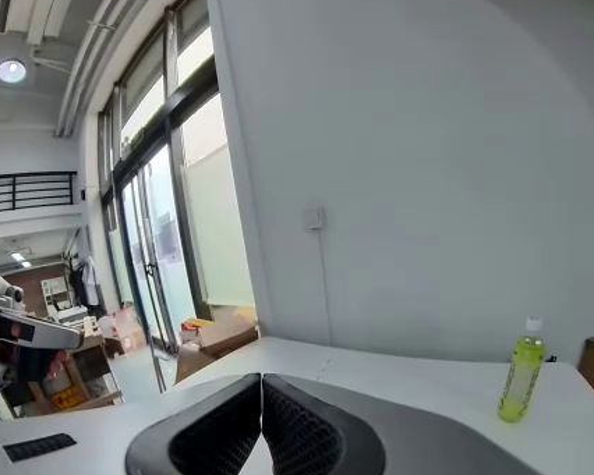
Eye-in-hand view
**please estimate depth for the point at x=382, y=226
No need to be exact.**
Approx. 72cm.

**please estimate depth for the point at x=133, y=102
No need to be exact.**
Approx. 238cm.

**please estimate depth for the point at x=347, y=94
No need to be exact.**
Approx. 75cm.

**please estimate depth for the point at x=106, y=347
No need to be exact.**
Approx. 197cm.

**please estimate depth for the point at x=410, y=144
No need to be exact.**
Approx. 67cm.

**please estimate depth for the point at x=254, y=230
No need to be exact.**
Approx. 97cm.

